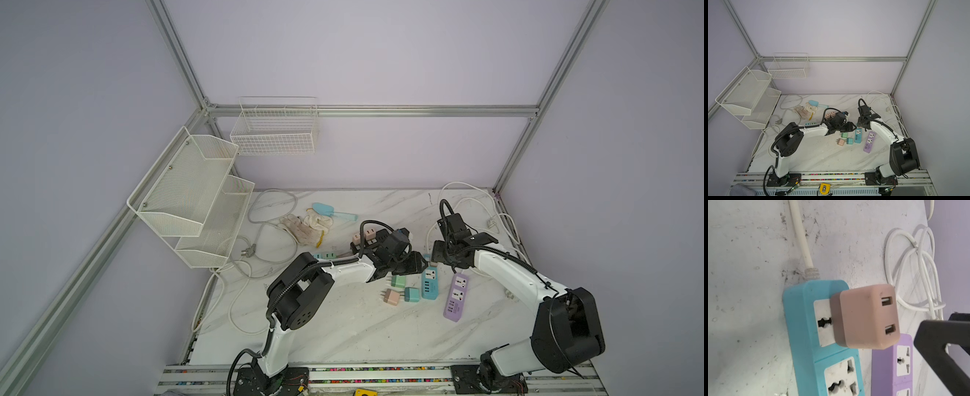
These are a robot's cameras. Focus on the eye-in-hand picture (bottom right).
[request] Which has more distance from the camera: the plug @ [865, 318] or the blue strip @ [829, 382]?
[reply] The blue strip is farther.
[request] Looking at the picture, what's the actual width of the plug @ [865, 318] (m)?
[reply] Close to 0.051m.
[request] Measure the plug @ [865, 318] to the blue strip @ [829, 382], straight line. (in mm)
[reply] Somewhere around 58mm.
